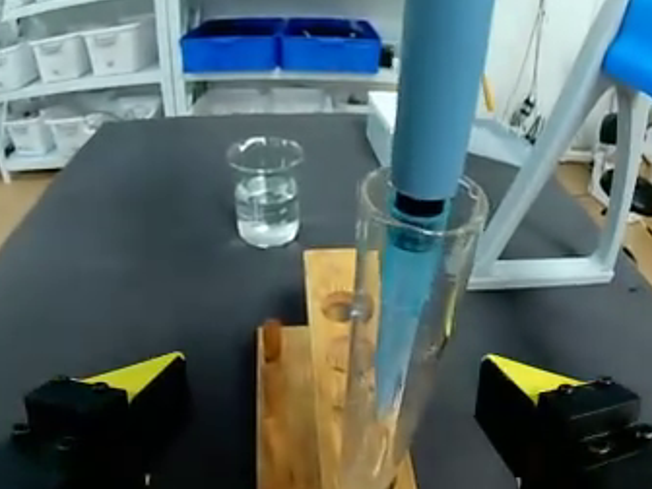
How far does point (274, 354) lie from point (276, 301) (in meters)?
0.10

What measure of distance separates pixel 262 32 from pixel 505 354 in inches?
79.55

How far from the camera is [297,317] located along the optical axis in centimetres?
31.1

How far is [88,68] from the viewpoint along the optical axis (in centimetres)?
165.0

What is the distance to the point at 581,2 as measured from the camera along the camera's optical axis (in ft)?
6.13

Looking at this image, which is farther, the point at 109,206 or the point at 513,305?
the point at 109,206

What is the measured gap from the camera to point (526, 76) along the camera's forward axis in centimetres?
217.4

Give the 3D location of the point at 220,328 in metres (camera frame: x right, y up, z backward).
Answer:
(-0.080, -0.064, -0.298)

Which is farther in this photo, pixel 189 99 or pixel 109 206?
pixel 189 99

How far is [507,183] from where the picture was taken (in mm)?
481

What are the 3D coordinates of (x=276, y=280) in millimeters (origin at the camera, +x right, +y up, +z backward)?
(-41, -30, -341)

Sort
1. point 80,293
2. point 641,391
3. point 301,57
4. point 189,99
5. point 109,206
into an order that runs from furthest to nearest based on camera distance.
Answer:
point 189,99, point 301,57, point 109,206, point 80,293, point 641,391

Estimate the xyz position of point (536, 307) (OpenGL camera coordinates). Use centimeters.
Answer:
(18.1, -5.7, -31.9)

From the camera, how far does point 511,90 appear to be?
2242mm

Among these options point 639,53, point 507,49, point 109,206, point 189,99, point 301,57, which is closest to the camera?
point 639,53

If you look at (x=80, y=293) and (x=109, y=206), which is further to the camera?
(x=109, y=206)

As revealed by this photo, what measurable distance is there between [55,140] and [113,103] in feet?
1.24

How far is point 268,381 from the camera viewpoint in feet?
0.78

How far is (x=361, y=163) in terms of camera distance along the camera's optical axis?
1.661 feet

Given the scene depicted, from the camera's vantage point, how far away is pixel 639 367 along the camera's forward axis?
258 millimetres

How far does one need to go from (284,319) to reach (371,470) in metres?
0.20

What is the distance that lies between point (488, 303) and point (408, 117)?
296mm

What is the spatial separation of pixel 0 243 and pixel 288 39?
1600mm
